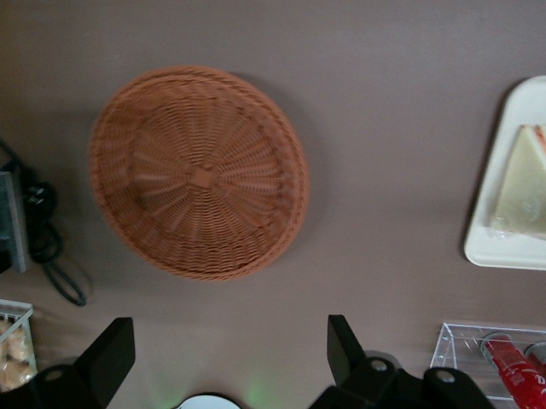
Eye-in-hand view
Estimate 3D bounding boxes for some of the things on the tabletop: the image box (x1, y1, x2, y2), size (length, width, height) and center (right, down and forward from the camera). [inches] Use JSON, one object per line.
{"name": "brown wicker basket", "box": [90, 66, 309, 280], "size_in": [11.1, 11.0, 2.3], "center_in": [-3.8, -1.4, 18.0]}

